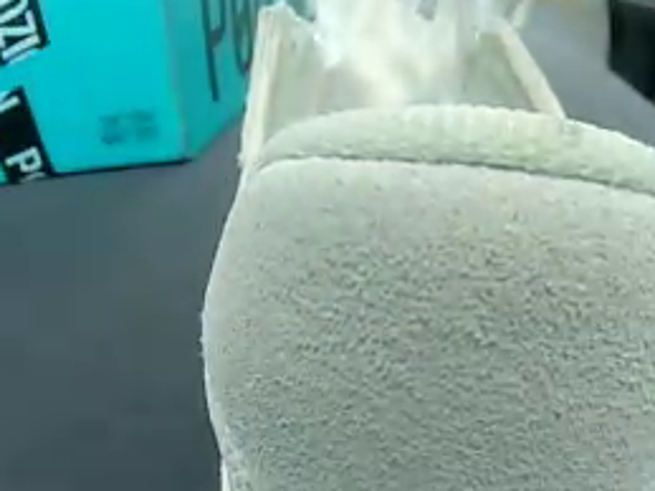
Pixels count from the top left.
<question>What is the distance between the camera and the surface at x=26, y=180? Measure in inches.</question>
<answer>15.5 inches</answer>
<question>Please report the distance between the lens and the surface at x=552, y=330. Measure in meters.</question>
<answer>0.052 meters</answer>
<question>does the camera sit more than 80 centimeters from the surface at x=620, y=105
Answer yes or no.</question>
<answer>no</answer>
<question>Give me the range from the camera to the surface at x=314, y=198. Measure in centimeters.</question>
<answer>5.8 centimeters</answer>
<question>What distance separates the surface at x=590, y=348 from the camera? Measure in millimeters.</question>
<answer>51 millimeters</answer>
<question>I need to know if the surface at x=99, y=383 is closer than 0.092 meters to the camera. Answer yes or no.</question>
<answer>no</answer>
